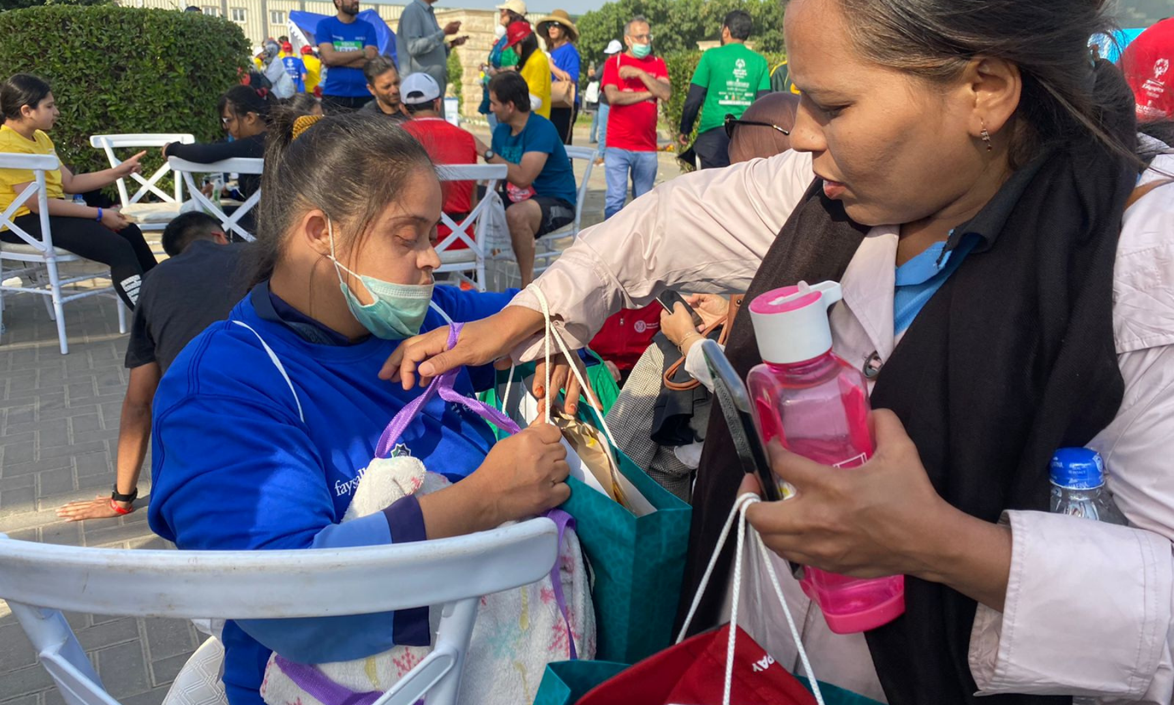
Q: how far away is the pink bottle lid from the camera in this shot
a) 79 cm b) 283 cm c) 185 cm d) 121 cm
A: a) 79 cm
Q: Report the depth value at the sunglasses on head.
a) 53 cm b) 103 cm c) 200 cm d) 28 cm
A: c) 200 cm
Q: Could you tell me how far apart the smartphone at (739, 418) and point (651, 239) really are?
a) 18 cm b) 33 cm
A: b) 33 cm
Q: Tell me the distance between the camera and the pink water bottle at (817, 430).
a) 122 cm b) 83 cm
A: b) 83 cm
